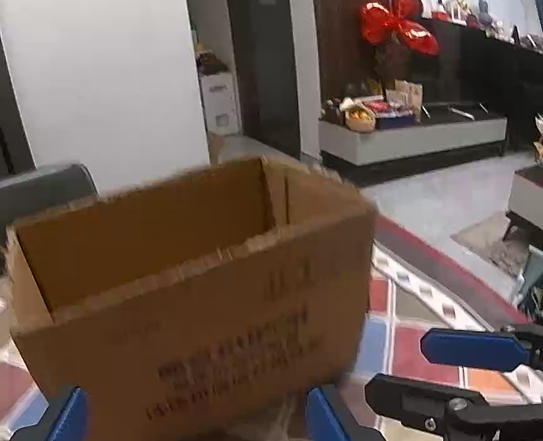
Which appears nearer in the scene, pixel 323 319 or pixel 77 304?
pixel 323 319

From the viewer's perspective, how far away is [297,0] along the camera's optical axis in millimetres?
2286

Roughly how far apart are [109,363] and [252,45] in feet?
10.859

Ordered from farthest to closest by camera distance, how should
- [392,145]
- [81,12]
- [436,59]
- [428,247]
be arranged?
[436,59] → [392,145] → [81,12] → [428,247]

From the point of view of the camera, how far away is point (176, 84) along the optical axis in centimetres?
122.8

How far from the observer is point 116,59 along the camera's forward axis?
42.85 inches

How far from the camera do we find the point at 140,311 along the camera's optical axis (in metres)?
0.179

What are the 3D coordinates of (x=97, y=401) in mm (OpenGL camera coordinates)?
(-96, -100, -184)

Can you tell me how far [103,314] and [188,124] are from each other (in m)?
1.219

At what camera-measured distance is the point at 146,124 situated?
4.034ft

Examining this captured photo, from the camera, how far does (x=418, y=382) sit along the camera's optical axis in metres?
0.126

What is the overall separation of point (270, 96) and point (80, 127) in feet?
7.267

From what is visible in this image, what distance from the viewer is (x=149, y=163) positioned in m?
1.291

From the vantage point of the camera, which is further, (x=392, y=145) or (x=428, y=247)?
(x=392, y=145)

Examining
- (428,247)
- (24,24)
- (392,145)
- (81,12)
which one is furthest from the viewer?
(392,145)

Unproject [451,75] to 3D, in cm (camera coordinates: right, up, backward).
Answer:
(150.1, 122.5, -280.5)

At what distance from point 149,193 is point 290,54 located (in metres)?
2.659

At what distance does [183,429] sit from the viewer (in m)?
0.232

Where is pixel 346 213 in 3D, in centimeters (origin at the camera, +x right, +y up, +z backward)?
(4.6, 0.5, -23.6)

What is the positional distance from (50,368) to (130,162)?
3.871 ft

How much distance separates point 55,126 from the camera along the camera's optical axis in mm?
1062

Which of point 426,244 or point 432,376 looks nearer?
point 432,376

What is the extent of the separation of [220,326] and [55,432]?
0.139 metres
